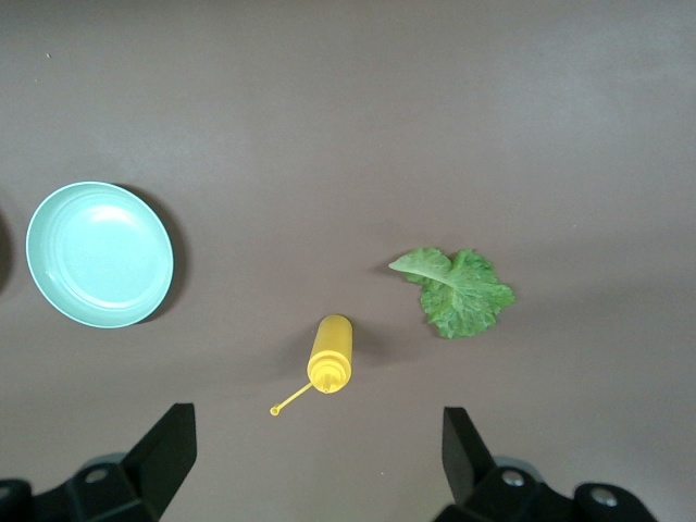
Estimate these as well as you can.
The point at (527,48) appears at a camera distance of 20 inches.
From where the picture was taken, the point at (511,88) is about 21 inches away.
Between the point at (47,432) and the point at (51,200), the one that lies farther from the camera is the point at (47,432).
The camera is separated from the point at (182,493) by 26 inches.
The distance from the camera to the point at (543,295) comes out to 22 inches.
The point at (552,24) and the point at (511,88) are 3 inches apart.
